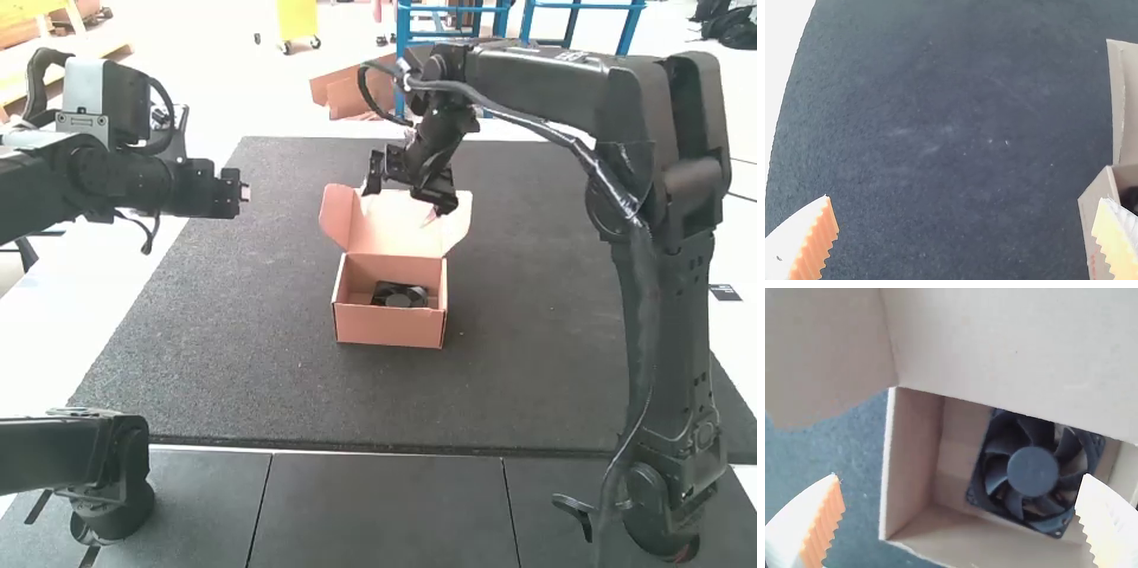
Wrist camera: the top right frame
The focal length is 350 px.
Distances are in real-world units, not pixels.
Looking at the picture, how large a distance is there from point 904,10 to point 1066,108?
0.317 metres

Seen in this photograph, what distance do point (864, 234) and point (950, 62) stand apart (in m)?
0.269

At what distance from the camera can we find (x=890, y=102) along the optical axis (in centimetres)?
44.3

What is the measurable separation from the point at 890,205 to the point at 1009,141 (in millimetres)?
163

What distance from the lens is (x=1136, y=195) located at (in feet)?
1.143

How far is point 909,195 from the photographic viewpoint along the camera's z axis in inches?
14.84

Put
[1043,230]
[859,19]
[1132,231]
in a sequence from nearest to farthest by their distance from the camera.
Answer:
1. [1132,231]
2. [1043,230]
3. [859,19]

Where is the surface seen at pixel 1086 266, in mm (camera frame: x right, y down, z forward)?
(150, 141, 335)

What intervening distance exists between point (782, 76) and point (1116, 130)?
473mm

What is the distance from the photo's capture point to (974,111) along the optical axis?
439 millimetres

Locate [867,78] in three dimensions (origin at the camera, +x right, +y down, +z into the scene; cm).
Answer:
(-11.9, -8.7, 46.5)

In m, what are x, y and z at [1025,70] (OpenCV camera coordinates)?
(0.106, -0.101, 0.481)

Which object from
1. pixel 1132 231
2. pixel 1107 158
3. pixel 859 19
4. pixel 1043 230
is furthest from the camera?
pixel 859 19

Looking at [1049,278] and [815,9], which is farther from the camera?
[815,9]

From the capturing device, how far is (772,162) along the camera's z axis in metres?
0.392

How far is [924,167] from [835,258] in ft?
0.488

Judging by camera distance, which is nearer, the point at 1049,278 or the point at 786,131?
the point at 1049,278

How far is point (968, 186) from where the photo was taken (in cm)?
38.4

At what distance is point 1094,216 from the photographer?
325 millimetres

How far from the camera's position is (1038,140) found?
419 mm

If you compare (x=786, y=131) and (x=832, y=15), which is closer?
(x=786, y=131)

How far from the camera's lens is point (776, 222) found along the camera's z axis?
0.349 metres
